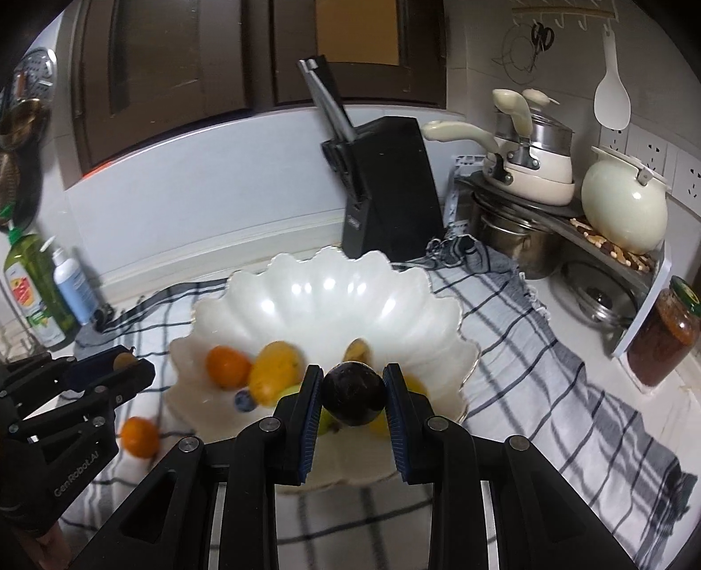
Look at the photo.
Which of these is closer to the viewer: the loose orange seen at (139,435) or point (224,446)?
point (224,446)
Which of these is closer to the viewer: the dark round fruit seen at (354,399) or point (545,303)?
the dark round fruit seen at (354,399)
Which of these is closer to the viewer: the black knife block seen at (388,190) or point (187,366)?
point (187,366)
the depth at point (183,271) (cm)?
approx. 42.9 centimeters
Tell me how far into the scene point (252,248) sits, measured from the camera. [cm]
approx. 45.8 centimeters
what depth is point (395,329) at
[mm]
approx. 307 millimeters
